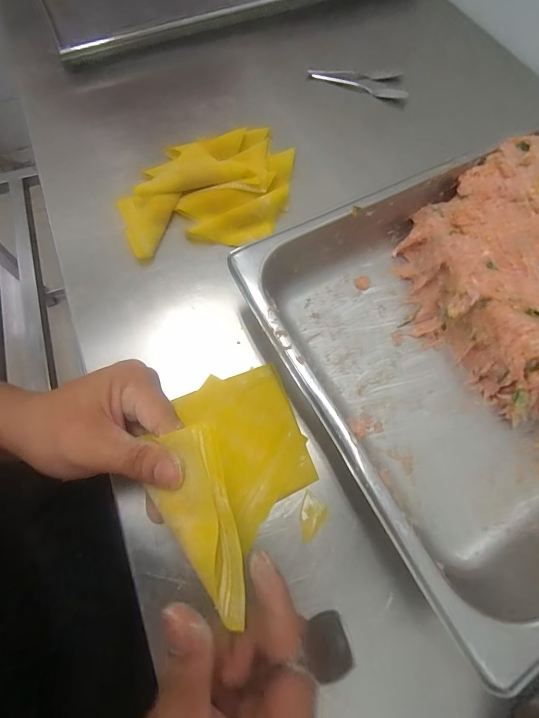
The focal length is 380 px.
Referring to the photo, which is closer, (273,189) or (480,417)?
(480,417)

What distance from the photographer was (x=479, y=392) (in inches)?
13.69

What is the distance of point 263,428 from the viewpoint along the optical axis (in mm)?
329

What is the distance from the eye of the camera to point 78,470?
0.730 feet

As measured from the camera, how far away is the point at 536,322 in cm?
30.4

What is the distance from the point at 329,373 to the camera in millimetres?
346

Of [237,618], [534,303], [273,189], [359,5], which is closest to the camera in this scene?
[237,618]

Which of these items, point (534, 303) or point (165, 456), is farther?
point (534, 303)

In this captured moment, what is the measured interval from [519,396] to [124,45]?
0.616 metres

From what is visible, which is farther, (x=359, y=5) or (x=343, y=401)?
(x=359, y=5)

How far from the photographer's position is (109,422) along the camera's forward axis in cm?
22.6

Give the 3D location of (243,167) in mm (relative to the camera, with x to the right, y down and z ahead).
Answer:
(-27, -210, 387)

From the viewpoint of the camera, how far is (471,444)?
0.336m

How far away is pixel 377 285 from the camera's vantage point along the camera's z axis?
37.7 cm

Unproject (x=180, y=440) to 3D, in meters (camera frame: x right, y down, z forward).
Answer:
(-0.048, 0.042, 0.215)

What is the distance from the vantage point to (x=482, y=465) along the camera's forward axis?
12.98 inches

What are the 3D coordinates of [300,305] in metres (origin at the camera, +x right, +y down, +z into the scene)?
(0.031, -0.054, 0.366)

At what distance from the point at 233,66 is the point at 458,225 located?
43.3 cm

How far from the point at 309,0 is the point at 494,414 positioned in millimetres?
635

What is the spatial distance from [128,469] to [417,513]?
0.217 m

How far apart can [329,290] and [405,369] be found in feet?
0.336

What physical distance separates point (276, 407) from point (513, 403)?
19.7 centimetres

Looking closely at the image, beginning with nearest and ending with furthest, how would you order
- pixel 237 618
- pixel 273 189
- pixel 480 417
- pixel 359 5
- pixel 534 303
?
pixel 237 618 < pixel 534 303 < pixel 480 417 < pixel 273 189 < pixel 359 5
